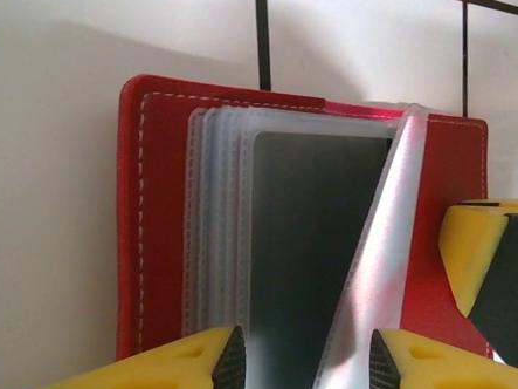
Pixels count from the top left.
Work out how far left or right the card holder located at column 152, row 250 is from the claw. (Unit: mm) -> 32 mm left to line up with the card holder located at column 152, row 250.
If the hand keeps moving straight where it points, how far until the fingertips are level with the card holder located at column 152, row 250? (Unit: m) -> Something like 0.011 m.
